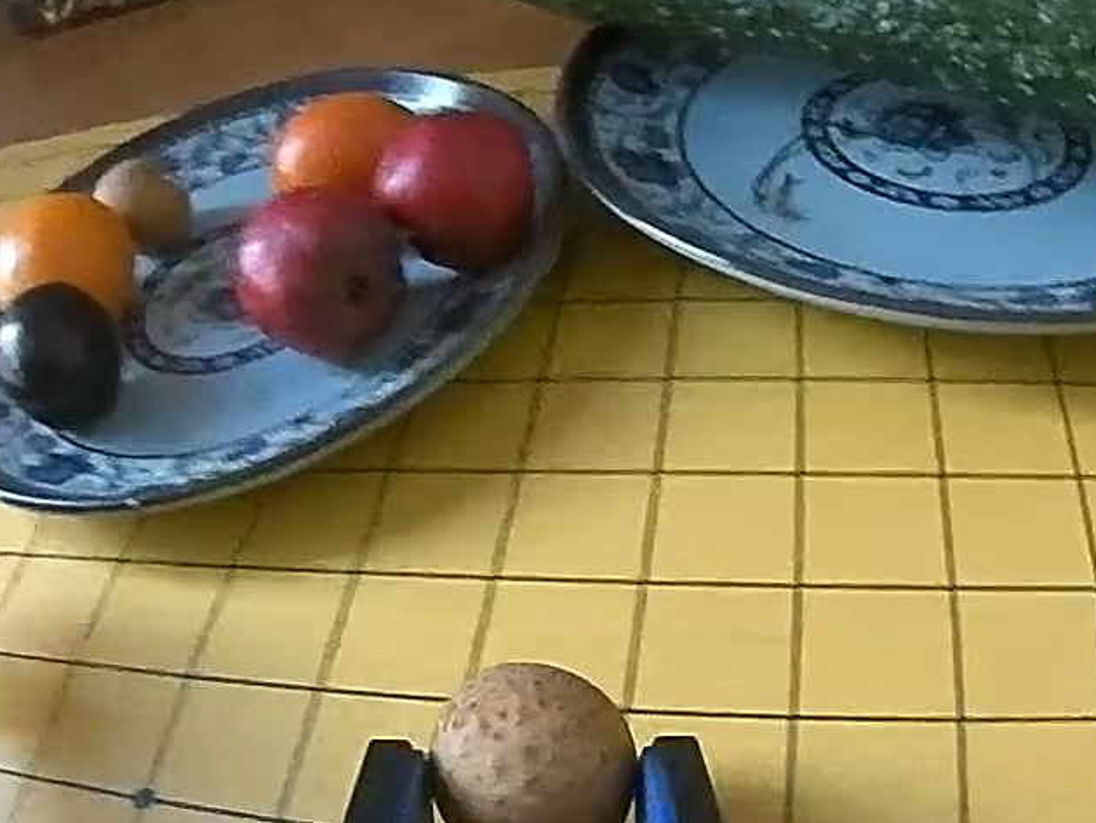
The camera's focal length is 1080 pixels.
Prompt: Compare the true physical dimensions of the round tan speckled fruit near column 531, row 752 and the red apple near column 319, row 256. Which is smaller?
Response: The round tan speckled fruit.

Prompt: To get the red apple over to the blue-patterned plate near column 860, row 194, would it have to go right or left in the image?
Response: Right.

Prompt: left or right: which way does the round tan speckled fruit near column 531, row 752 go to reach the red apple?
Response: Left.

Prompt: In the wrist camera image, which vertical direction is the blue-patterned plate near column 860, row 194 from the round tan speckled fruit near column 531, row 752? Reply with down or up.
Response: Up.

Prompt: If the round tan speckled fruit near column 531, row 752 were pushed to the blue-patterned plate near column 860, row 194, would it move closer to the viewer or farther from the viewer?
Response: Farther.

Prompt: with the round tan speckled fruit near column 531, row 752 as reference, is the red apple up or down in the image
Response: Up.

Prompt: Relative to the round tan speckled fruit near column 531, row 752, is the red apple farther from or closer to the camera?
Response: Farther.

